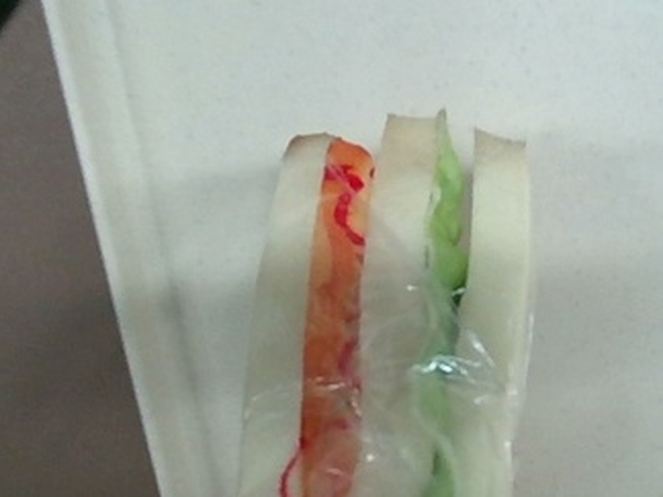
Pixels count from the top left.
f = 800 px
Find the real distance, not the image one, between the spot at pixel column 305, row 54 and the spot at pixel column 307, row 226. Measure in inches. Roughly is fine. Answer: around 4 inches
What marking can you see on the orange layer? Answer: It has squiggly red lines on it.
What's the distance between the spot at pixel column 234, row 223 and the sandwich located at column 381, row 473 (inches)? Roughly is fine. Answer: around 5 inches
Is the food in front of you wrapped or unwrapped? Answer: Wrapped in clear plastic
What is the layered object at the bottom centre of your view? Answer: It is a sandwich with orange and green layers between pale slices.
